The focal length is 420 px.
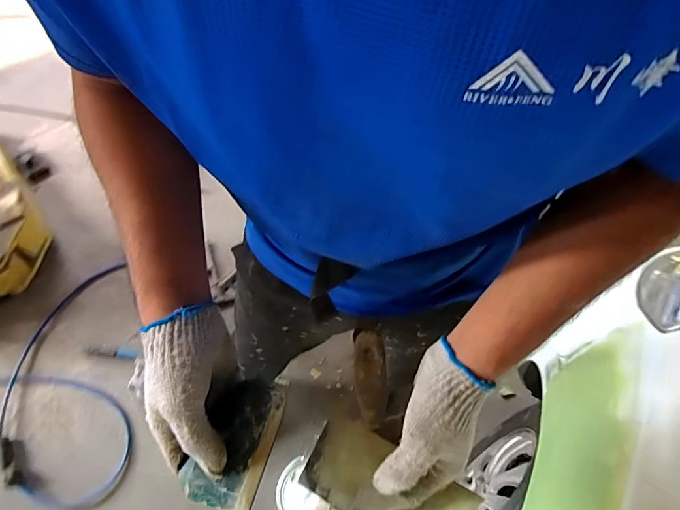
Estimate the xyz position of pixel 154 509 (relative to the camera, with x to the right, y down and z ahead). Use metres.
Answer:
(-0.490, 0.673, 1.077)

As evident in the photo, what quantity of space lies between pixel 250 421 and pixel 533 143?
28.7cm

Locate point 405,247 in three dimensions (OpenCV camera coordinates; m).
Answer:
(0.051, -0.005, 0.321)

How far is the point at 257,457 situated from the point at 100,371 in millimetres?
1072

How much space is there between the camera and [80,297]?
4.198ft

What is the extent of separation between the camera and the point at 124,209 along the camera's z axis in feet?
1.111

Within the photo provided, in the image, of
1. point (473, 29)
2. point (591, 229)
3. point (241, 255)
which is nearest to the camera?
point (473, 29)

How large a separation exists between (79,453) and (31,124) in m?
1.174

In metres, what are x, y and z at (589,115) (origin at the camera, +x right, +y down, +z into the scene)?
(0.114, -0.063, 0.193)

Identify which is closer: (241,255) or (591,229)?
(591,229)

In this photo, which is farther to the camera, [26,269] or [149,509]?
[26,269]

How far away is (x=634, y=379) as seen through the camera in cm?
57.0

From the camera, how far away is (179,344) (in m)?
0.310

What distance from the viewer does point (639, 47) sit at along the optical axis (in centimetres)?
16.3

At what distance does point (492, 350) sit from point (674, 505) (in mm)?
322

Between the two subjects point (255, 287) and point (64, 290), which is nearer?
point (255, 287)

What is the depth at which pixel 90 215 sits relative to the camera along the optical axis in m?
1.406

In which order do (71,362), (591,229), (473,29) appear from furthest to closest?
(71,362) > (591,229) > (473,29)

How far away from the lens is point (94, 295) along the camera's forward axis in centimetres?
129.6

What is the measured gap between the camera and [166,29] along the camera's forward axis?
20.7 cm

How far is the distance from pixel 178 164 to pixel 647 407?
615 millimetres

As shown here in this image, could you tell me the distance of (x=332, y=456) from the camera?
1.248ft

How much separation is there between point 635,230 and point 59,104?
1947 mm
